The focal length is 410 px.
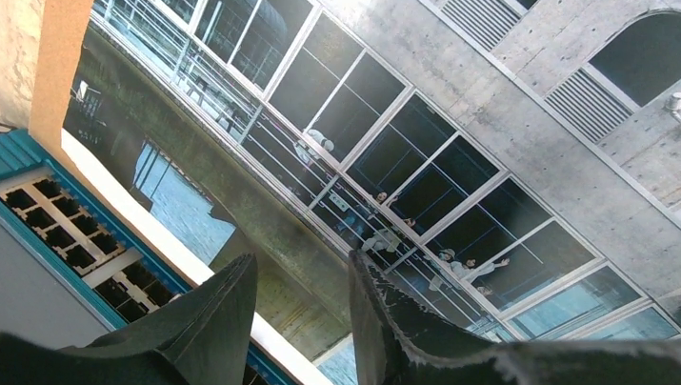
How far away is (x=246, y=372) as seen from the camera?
19.5cm

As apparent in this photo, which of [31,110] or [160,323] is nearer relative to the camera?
[160,323]

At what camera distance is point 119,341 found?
6.8 centimetres

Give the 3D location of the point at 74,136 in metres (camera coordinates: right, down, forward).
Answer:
(-0.130, -0.027, 0.194)

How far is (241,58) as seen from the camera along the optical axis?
0.138 m

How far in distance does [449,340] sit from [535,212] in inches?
2.44

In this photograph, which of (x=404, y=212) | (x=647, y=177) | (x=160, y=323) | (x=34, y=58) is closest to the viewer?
(x=160, y=323)

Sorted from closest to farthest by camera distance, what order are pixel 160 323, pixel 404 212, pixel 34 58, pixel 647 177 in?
1. pixel 160 323
2. pixel 647 177
3. pixel 404 212
4. pixel 34 58

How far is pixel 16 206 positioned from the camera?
18.7 cm

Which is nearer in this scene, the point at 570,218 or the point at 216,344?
the point at 216,344

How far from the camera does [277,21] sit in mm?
127

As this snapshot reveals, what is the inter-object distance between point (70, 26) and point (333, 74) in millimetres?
125

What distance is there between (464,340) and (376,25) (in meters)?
0.085

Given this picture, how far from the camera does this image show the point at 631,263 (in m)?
0.112

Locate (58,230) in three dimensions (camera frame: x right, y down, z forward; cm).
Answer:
(-13.7, 1.8, 19.2)

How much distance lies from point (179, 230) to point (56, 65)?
9.4cm

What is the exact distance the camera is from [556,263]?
0.397ft

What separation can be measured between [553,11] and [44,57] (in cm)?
20.7

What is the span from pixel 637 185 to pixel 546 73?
36mm

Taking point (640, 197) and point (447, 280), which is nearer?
point (640, 197)

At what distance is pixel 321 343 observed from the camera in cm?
17.7

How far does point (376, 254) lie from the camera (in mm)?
146

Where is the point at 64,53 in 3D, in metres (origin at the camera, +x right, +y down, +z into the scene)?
(-0.123, -0.062, 0.175)
